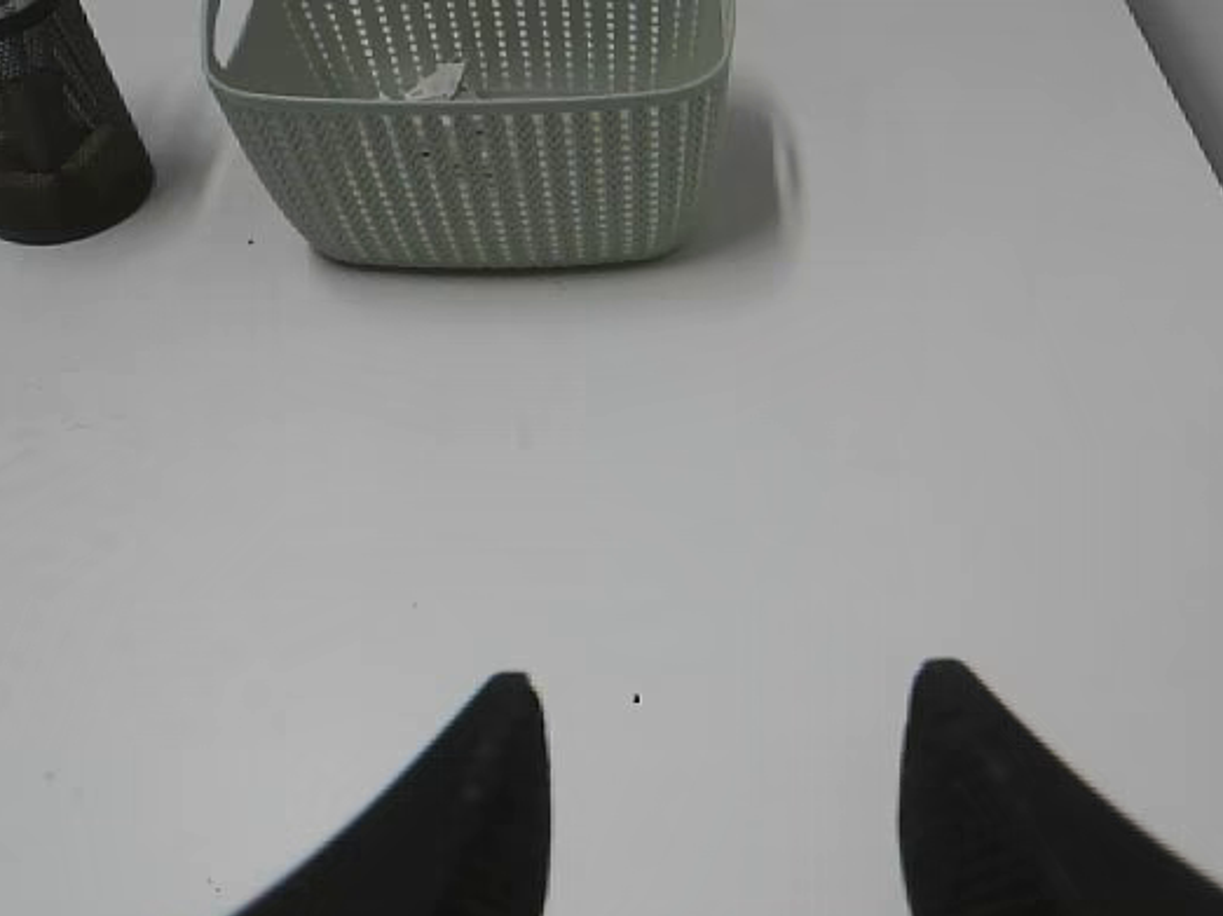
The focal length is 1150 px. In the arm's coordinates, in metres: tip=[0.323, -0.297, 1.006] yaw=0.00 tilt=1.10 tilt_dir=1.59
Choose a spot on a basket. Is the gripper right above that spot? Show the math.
Basket: at (425, 134)
Going straight down, the gripper lands: below the picture
Error right in the picture ≈ -0.112 m
Error up in the picture ≈ 0.328 m
Picture right, in the arm's axes = (cos(yaw), sin(yaw)) = (cos(0.00), sin(0.00)) = (1.000, 0.000)
Picture up, in the arm's axes = (-sin(yaw), cos(yaw)) = (0.000, 1.000)
Move = error right · picture right + error up · picture up = -0.112 · (1.000, 0.000) + 0.328 · (0.000, 1.000) = (-0.112, 0.328) m
Goal = tip + move = (0.323, -0.297) + (-0.112, 0.328) = (0.211, 0.031) m
Length of the move = √((-0.112)² + 0.328²) = 0.347 m
Lined up (within 0.02 m)? 0.347 ≥ 0.02, so no
